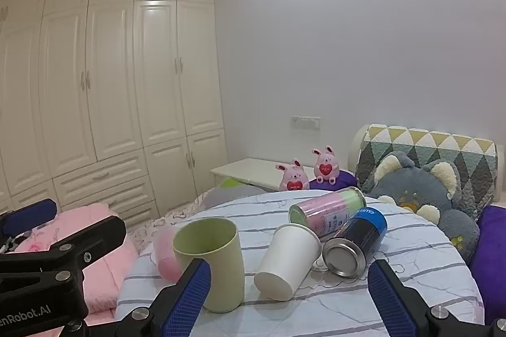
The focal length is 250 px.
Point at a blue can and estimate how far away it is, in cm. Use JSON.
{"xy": [348, 252], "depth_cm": 30.6}
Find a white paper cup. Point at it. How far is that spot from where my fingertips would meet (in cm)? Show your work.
Where the fingertips would meet: pixel (290, 266), depth ≈ 12.9 cm
White paper cup: pixel (293, 250), depth ≈ 30.7 cm
Ahead = object depth − fingertip depth = 30.7 − 12.9 = 17.8 cm
Right of the fingertips ≈ 0.5 cm
Down from the fingertips ≈ 2.9 cm
Straight-line distance = √(ahead² + right² + down²) = √(17.8² + 0.5² + 2.9²) = 18.0 cm
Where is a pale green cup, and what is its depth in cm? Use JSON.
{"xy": [209, 239], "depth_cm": 30.1}
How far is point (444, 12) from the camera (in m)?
0.752
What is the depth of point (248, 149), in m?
2.017
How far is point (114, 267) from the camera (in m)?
0.681
